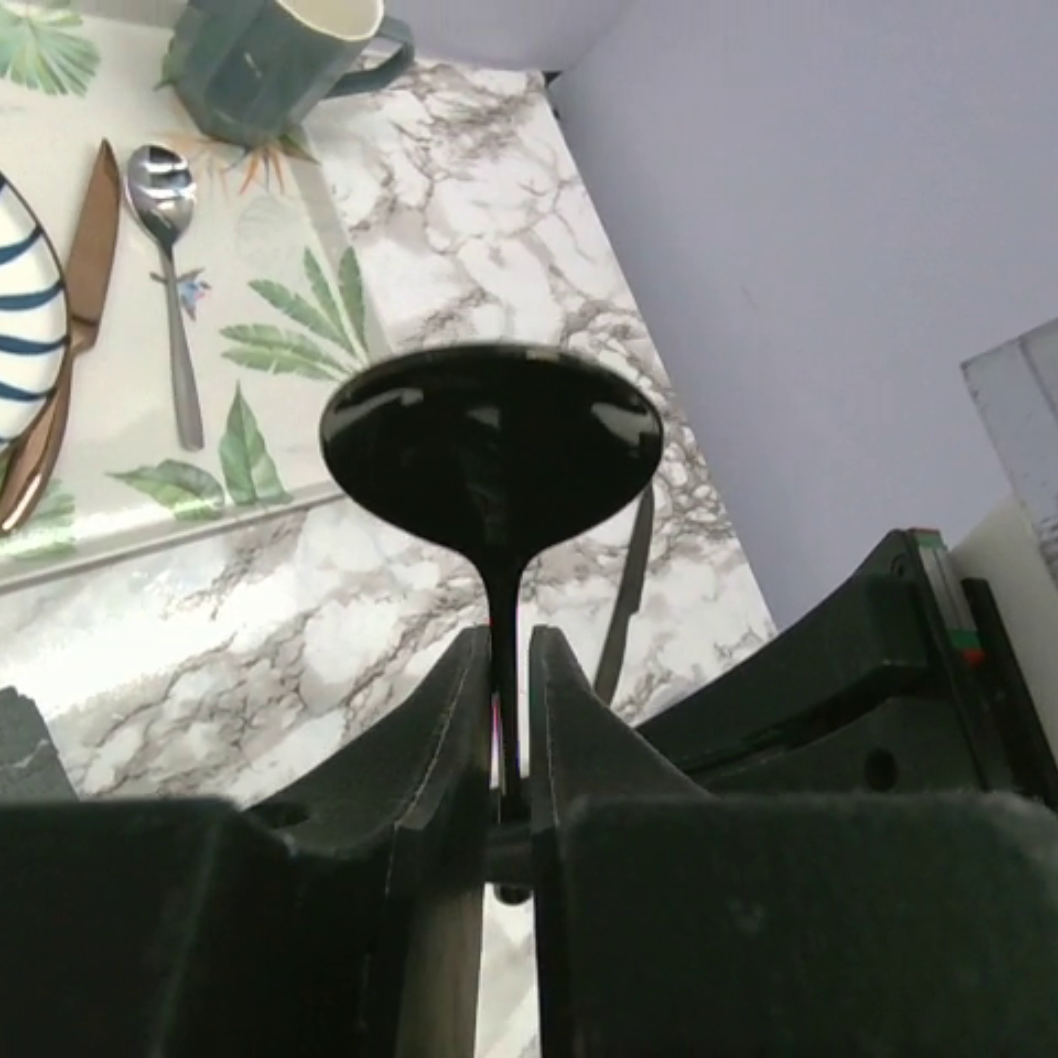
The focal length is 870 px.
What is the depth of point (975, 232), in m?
0.60
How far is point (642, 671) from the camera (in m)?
0.63
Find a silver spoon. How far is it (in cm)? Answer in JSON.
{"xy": [162, 195], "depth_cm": 44.8}
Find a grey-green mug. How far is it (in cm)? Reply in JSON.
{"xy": [272, 54], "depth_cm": 44.5}
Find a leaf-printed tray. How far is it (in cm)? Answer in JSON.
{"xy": [263, 331], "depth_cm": 48.8}
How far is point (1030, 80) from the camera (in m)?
0.56
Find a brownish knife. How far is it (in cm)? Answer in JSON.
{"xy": [95, 247], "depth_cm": 42.7}
